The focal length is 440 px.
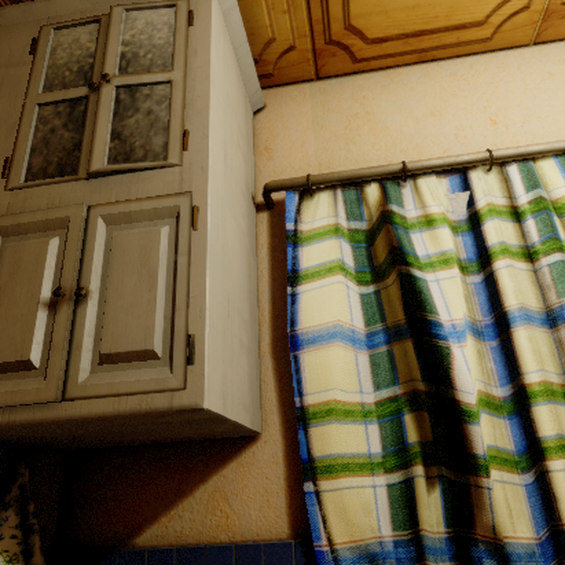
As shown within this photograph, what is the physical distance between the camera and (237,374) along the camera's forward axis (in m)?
1.09

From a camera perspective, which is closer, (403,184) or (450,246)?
(450,246)

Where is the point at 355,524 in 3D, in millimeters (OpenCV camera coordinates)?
(187, 621, 1071)

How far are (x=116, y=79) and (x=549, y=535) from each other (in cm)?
162

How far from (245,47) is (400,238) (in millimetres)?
868

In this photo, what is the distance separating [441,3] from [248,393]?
1482 mm

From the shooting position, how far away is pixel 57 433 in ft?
3.36

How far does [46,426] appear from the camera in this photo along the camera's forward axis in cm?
92

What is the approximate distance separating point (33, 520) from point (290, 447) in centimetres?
68

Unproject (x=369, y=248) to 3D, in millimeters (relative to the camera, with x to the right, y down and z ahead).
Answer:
(291, -109, 1463)

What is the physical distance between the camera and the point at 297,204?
152cm

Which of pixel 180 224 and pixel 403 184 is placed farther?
pixel 403 184

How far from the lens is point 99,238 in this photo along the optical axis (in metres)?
1.07

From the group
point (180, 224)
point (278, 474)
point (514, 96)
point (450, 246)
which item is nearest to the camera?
point (180, 224)

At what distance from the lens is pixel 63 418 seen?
890 millimetres

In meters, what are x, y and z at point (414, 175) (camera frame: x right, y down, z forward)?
(0.45, -0.36, 1.50)

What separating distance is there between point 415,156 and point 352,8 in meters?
0.55

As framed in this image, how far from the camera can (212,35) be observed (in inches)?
51.2

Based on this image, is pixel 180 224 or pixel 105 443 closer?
pixel 180 224

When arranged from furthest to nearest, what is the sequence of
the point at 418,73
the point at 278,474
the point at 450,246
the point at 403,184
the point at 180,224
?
the point at 418,73, the point at 403,184, the point at 450,246, the point at 278,474, the point at 180,224

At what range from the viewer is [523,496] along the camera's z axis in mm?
1069

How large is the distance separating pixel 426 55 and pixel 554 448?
149cm

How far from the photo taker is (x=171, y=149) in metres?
1.14
